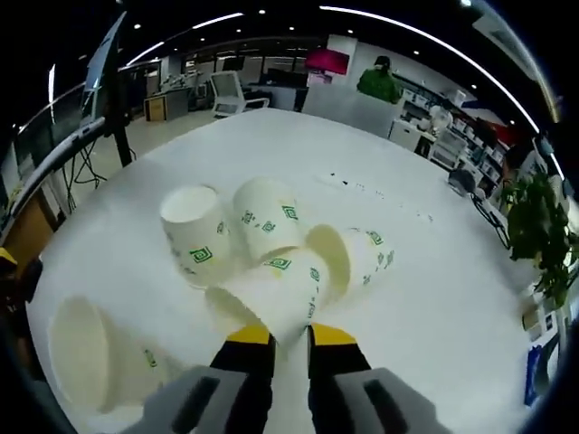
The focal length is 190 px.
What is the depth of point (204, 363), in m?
0.12
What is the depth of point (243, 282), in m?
0.10
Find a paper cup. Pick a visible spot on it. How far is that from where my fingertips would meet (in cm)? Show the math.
Where the fingertips would meet: at (306, 308), depth ≈ 12.8 cm
Paper cup: at (264, 202), depth ≈ 17.8 cm
Forward = object depth - fingertip depth = 17.8 - 12.8 = 5.0 cm
Right of the fingertips ≈ -3.6 cm
Down from the fingertips ≈ -8.2 cm
Total distance = sqrt(forward^2 + right^2 + down^2) = sqrt(5.0^2 + (-3.6)^2 + (-8.2)^2) = 10.3 cm
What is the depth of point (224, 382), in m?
0.05
